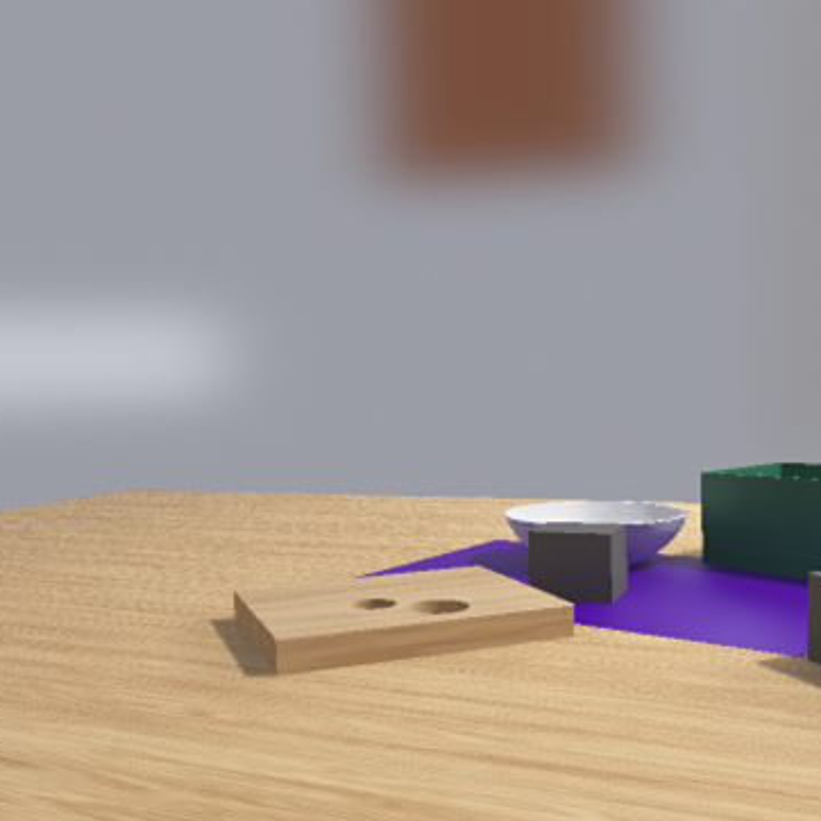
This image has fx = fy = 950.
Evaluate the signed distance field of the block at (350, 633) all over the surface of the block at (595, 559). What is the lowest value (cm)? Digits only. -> 2
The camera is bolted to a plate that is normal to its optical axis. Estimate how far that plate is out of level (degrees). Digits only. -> 89
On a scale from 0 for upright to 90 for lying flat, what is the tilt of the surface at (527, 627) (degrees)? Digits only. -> 0
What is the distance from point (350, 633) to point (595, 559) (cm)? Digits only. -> 21
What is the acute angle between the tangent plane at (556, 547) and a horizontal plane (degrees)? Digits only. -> 90
